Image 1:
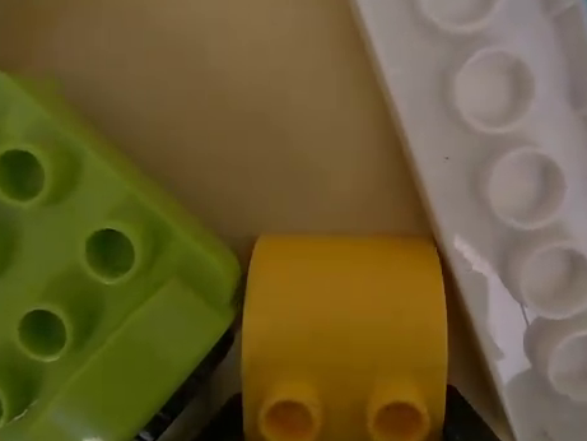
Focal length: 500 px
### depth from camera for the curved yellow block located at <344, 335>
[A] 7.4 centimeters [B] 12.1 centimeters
[A]

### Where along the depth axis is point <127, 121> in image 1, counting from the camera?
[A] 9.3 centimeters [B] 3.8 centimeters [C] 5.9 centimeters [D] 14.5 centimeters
[A]

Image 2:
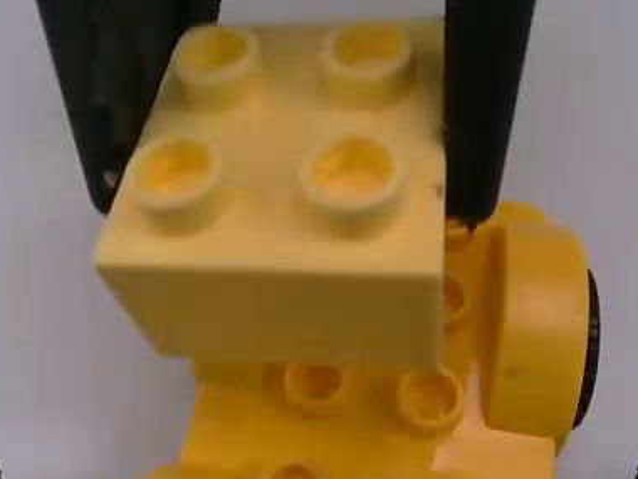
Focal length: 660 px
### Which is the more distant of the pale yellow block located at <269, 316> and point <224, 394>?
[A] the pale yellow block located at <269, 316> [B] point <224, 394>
[B]

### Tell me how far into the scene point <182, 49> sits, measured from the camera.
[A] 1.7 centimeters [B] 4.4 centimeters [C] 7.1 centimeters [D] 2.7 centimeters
[C]

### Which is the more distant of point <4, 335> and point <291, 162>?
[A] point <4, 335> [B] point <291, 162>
[A]

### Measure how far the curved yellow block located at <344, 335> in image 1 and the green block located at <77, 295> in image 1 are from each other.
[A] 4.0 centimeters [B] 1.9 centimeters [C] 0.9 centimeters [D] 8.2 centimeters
[A]

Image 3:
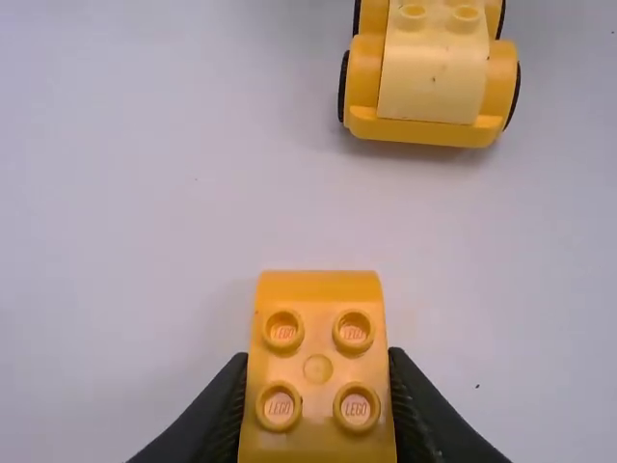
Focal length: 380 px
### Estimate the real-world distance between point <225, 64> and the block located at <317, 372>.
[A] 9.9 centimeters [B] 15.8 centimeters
[B]

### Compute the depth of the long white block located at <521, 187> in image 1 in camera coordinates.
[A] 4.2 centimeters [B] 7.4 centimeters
[B]

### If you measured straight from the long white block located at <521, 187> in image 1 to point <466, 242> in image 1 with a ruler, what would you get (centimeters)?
1.2 centimeters

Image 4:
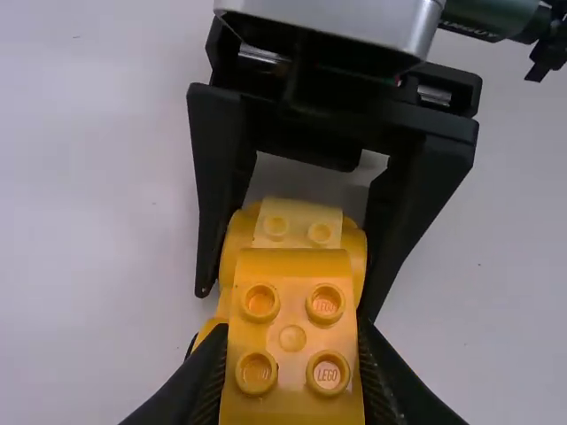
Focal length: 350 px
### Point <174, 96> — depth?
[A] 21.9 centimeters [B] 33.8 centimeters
[A]

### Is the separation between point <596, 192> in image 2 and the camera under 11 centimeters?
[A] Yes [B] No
[B]

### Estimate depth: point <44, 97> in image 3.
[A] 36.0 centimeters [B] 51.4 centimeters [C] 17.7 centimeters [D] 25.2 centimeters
[C]

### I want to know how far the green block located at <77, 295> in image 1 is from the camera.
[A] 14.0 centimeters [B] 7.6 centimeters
[B]

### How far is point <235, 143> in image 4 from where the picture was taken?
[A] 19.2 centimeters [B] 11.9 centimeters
[B]

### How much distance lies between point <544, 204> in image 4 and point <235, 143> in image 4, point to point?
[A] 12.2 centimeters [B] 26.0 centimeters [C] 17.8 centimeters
[C]

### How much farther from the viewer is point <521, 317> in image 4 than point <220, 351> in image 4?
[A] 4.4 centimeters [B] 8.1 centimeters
[B]

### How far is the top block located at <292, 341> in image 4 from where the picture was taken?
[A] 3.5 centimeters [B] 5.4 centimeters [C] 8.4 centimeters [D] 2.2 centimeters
[C]

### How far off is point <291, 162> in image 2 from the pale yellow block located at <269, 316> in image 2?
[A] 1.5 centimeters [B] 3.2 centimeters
[A]

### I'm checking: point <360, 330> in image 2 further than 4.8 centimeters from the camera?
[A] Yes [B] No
[A]

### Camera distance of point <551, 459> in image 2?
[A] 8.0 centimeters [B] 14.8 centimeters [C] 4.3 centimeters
[A]

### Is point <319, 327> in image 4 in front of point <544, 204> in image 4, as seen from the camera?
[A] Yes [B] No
[A]

